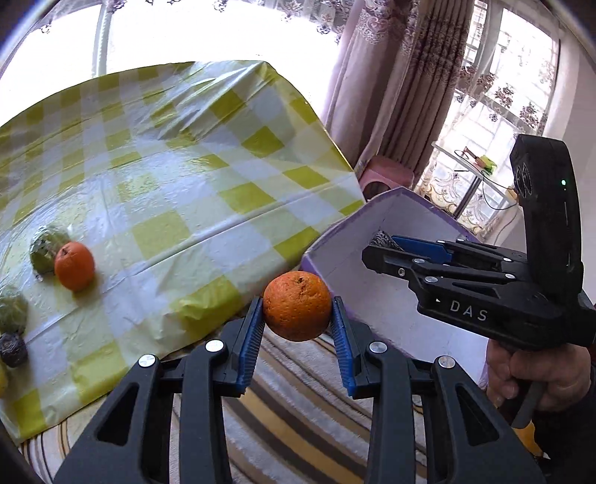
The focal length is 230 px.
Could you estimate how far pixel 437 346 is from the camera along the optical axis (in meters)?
0.297

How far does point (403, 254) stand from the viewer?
0.476 feet

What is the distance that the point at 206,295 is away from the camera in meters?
0.173

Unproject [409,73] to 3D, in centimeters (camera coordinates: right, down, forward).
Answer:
(72.6, -114.4, 105.4)

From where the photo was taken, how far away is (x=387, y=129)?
4.462ft

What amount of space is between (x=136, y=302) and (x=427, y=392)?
20.0 cm

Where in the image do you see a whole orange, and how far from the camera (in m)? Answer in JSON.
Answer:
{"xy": [297, 311], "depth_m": 0.103}

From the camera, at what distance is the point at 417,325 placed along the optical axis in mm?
321

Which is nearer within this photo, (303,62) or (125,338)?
(125,338)

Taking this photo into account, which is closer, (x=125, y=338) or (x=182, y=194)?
(x=125, y=338)

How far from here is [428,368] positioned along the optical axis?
6.5cm

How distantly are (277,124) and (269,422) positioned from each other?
0.416 m

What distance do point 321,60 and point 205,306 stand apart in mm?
1126

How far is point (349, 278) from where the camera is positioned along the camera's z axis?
36.6cm

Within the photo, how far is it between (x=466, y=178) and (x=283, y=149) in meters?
1.723

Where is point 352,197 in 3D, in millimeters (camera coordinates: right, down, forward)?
(80, -75, 332)

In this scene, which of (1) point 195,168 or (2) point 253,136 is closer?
(1) point 195,168

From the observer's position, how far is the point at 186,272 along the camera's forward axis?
18.3cm
